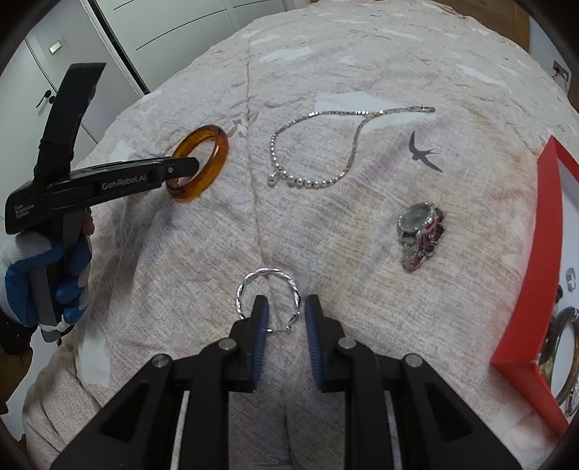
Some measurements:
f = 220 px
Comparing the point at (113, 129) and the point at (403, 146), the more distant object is the point at (113, 129).
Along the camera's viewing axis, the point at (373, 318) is 0.098 m out.
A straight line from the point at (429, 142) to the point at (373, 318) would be 0.131 m long.
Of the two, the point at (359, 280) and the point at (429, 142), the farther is the point at (429, 142).
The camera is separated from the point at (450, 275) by 0.094 m.
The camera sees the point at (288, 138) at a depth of 0.161 m.
